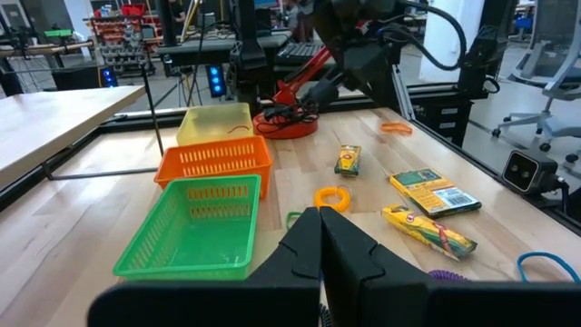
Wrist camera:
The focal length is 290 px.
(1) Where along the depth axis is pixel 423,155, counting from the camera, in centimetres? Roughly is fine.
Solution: approx. 51 cm
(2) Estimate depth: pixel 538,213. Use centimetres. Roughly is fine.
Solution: approx. 36 cm
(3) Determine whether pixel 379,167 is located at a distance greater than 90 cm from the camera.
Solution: no
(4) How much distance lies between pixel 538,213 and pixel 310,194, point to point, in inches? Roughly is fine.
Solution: approx. 11 in
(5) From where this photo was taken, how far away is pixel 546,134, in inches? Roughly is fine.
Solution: approx. 93 in
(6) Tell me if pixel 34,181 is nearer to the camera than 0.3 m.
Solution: no
